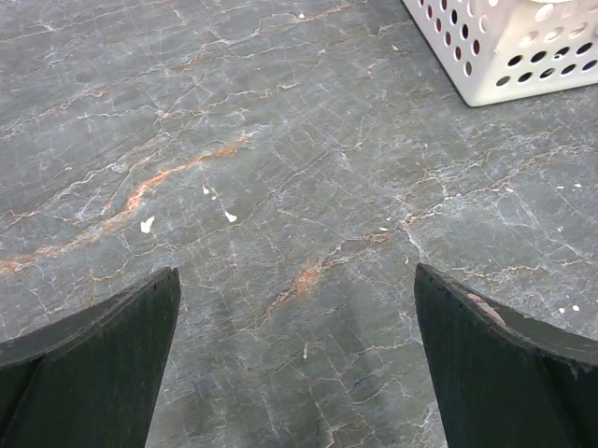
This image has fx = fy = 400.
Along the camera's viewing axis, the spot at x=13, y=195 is 9 in out.
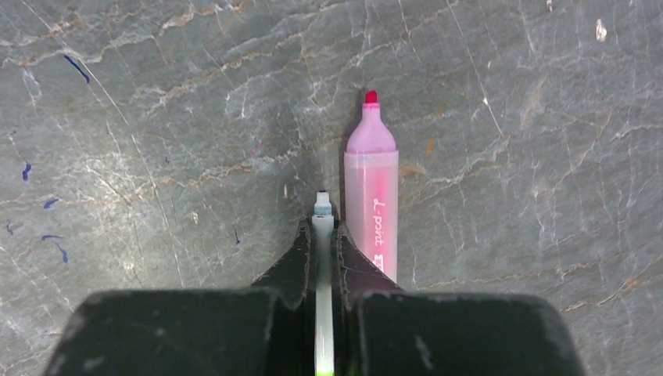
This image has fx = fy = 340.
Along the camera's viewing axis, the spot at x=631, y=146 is 7 in out.
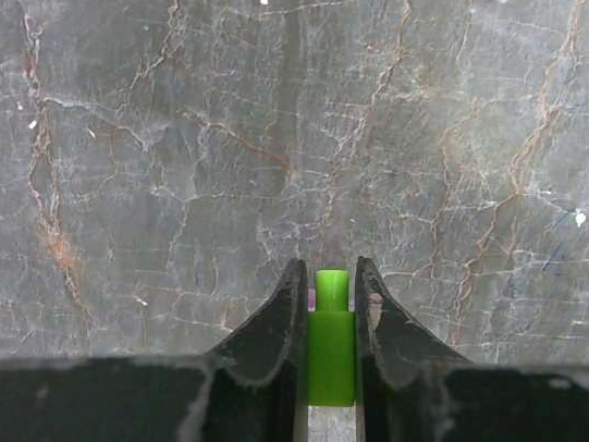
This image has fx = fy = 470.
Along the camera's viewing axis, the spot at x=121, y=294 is 8 in out.
